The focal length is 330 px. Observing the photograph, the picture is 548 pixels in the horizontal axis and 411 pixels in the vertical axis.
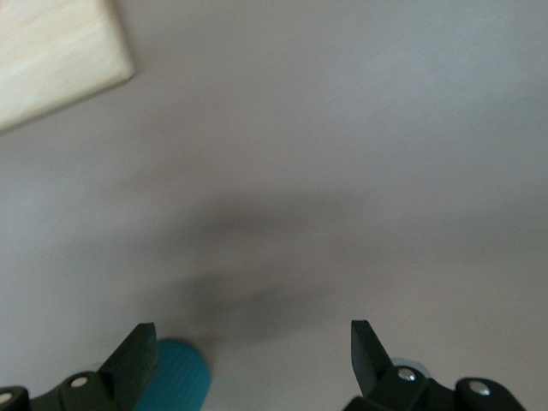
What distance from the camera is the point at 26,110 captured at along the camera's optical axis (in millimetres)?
285

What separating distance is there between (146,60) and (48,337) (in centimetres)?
28.8

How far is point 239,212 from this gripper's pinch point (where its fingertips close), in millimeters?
126

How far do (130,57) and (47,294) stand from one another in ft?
0.787

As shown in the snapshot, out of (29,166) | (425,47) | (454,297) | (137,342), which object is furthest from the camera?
(29,166)

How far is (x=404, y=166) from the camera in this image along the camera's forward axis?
0.814ft

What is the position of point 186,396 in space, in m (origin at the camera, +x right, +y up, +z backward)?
(-0.074, -0.155, -0.269)

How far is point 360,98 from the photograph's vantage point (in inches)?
9.62

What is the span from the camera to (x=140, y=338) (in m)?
0.134

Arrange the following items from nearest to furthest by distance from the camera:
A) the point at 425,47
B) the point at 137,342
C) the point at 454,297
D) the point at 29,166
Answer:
the point at 137,342 → the point at 425,47 → the point at 454,297 → the point at 29,166

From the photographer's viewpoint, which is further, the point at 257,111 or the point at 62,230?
the point at 62,230

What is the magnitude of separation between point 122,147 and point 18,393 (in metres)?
0.219

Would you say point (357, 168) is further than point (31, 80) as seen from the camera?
No

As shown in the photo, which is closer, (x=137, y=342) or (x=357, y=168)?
(x=137, y=342)

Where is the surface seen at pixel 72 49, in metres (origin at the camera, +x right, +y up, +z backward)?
(-0.166, 0.129, -0.268)

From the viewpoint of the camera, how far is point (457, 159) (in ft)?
0.792

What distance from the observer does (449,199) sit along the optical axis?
0.247 m

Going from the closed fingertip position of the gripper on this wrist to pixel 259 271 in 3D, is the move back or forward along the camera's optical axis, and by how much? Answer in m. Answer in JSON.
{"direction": "forward", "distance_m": 0.119}

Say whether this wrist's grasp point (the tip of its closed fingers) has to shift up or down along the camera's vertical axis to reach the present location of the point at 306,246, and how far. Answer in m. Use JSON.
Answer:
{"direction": "up", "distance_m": 0.028}

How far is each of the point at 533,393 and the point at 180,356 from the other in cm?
29.2

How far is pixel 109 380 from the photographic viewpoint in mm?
112

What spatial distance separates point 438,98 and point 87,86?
276mm

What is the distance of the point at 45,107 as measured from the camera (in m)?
0.282

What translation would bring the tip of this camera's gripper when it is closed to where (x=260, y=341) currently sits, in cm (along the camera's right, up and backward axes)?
(-0.3, -6.0, -13.1)

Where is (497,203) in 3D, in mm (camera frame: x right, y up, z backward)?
(163, 3, -242)

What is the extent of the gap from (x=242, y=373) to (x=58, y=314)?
191mm

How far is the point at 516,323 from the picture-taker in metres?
0.256
